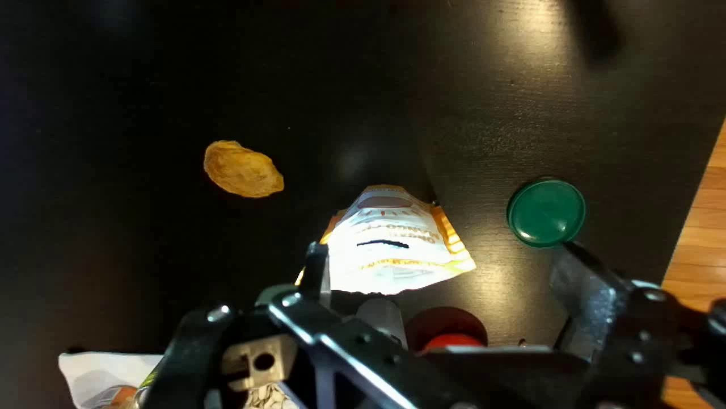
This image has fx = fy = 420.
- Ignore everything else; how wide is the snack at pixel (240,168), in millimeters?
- Approx. 58 mm
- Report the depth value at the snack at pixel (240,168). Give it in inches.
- Approx. 19.1 in
